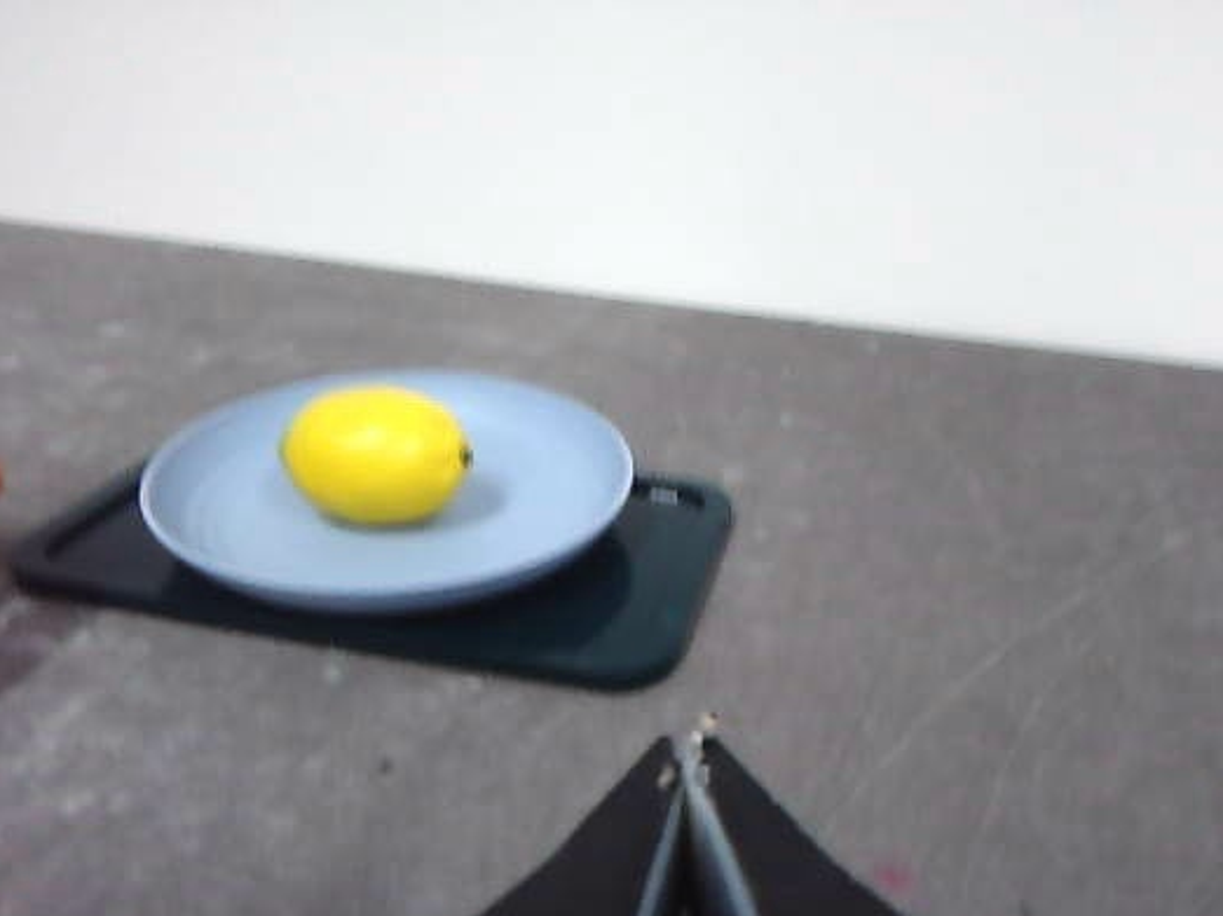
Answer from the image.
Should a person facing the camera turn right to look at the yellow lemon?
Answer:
yes
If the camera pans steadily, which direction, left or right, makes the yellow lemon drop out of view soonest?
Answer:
right
